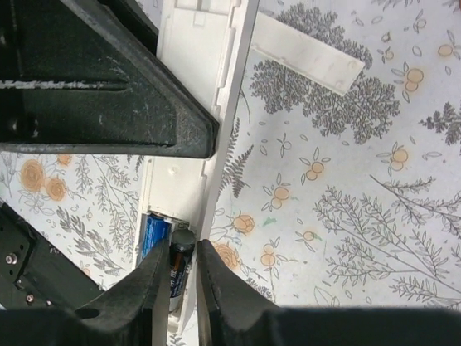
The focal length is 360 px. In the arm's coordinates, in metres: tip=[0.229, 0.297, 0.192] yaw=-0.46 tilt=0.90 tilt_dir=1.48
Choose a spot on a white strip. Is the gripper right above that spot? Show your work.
White strip: at (290, 47)
Going straight down, the gripper lands at: (183, 247)
Offset right in the picture ≈ 0.015 m
Offset up in the picture ≈ 0.139 m
Picture right, in the arm's axes = (cos(yaw), sin(yaw)) = (cos(-0.46), sin(-0.46)) = (0.896, -0.444)
Picture up, in the arm's axes = (-sin(yaw), cos(yaw)) = (0.444, 0.896)
Move = offset right × picture right + offset up × picture up = 0.015 × (0.896, -0.444) + 0.139 × (0.444, 0.896) = (0.075, 0.118) m
Target = tip + move = (0.229, 0.297) + (0.075, 0.118) = (0.304, 0.415) m
Distance to move = √(0.075² + 0.118²) = 0.140 m
Lined up (within 0.02 m)? 0.140 ≥ 0.02, so no
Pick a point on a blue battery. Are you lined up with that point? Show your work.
Blue battery: at (156, 224)
Going straight down, the gripper lands at: (183, 247)
Offset right in the picture ≈ -0.009 m
Offset up in the picture ≈ 0.010 m
Picture right, in the arm's axes = (cos(yaw), sin(yaw)) = (cos(-0.46), sin(-0.46)) = (0.896, -0.444)
Picture up, in the arm's axes = (-sin(yaw), cos(yaw)) = (0.444, 0.896)
Move = offset right × picture right + offset up × picture up = -0.009 × (0.896, -0.444) + 0.010 × (0.444, 0.896) = (-0.004, 0.013) m
Target = tip + move = (0.229, 0.297) + (-0.004, 0.013) = (0.225, 0.310) m
Distance to move = √((-0.004)² + 0.013²) = 0.014 m
Lined up (within 0.02 m)? 0.014 < 0.02, so yes
